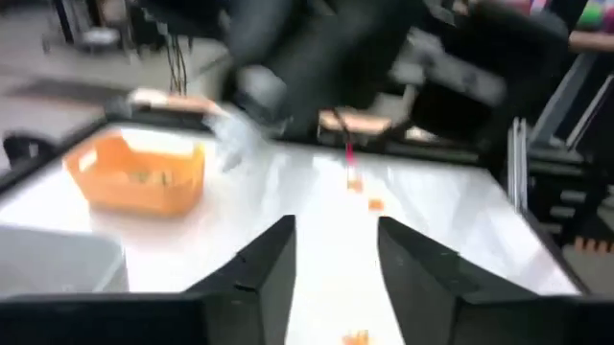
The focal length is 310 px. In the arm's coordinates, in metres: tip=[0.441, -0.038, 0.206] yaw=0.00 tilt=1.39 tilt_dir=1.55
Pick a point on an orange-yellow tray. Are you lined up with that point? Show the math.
Orange-yellow tray: at (139, 172)
Spot straight below the gripper: below the image
Offset right in the image ≈ -0.238 m
Offset up in the image ≈ 0.304 m
Image right, in the arm's axes = (cos(yaw), sin(yaw)) = (cos(0.00), sin(0.00)) = (1.000, 0.000)
Image up, in the arm's axes = (-sin(yaw), cos(yaw)) = (0.000, 1.000)
Move = offset right × image right + offset up × image up = -0.238 × (1.000, 0.000) + 0.304 × (0.000, 1.000) = (-0.238, 0.304) m
New position = tip + move = (0.441, -0.038) + (-0.238, 0.304) = (0.203, 0.266) m
Length of the move = √((-0.238)² + 0.304²) = 0.386 m
Lined up (within 0.02 m)? 0.386 ≥ 0.02, so no
